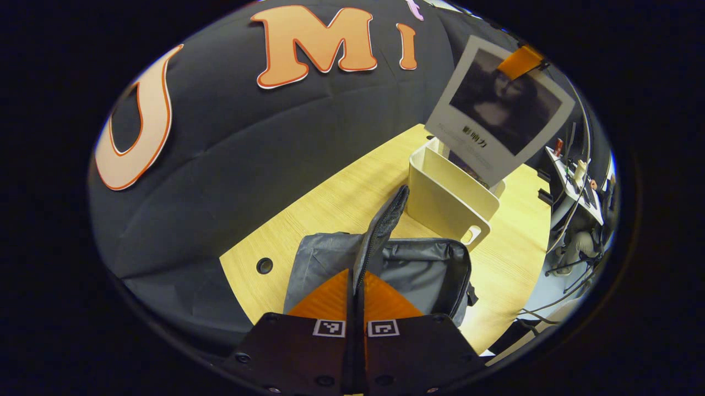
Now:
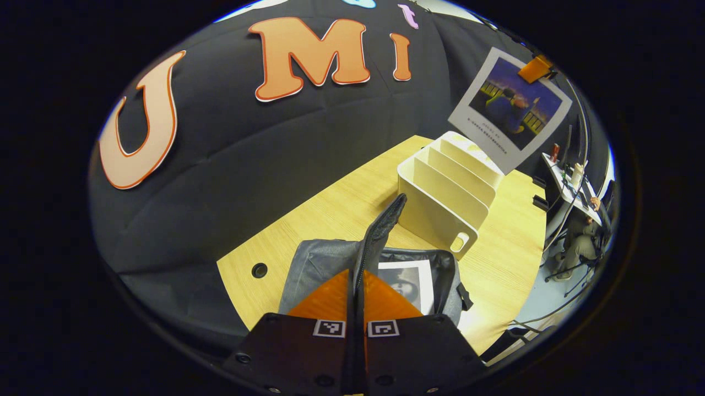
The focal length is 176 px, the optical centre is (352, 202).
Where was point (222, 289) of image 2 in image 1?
[227, 286]
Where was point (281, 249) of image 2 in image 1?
[286, 242]
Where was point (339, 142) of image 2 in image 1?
[344, 130]
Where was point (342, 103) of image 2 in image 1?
[348, 90]
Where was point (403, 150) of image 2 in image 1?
[408, 139]
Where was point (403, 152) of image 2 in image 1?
[408, 140]
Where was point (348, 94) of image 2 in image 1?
[354, 81]
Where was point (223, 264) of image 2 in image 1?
[226, 260]
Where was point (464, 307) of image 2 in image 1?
[469, 302]
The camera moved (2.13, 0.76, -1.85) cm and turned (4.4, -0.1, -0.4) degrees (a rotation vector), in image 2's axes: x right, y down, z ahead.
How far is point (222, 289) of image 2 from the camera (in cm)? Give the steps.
Same point in image 1: (227, 286)
Lens distortion: too large to triangulate
Depth by eye ~ 38.4 cm
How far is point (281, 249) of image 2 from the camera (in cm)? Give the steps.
Same point in image 1: (286, 242)
Lens distortion: too large to triangulate
Depth by eye ~ 47.4 cm
